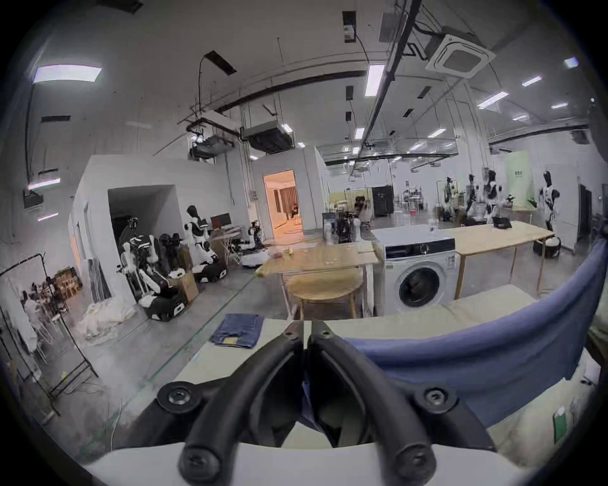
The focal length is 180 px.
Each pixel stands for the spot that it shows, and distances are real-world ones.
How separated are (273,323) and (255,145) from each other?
17.468ft

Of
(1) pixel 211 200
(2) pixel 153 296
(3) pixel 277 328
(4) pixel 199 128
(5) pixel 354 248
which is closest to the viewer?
(3) pixel 277 328

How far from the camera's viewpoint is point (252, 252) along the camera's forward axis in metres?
3.874

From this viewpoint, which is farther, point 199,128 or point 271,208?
point 271,208

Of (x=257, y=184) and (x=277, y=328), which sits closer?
(x=277, y=328)

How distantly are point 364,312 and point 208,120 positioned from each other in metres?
4.505

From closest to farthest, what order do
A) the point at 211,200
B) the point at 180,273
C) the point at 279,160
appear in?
the point at 180,273 < the point at 211,200 < the point at 279,160

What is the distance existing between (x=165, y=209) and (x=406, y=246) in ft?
17.815

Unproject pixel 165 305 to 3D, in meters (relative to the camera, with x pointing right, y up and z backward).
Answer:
(-1.909, -0.858, -1.907)

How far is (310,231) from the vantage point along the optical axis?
6286 millimetres

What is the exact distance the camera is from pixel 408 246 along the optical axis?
1.107 meters

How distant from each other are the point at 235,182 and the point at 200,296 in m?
4.211

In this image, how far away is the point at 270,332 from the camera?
0.885 m

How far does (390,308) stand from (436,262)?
49.4 cm

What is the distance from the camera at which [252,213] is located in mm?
6040

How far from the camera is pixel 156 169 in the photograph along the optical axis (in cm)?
316.3

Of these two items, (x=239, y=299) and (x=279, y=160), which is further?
(x=279, y=160)

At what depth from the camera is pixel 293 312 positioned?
1818mm

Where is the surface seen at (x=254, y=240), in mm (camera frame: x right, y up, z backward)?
(-1026, 66, -3616)

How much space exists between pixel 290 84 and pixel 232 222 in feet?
15.111

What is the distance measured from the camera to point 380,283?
1305 millimetres

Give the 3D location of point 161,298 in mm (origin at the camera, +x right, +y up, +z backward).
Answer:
(-2008, -770, -1940)

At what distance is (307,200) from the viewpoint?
6112 mm
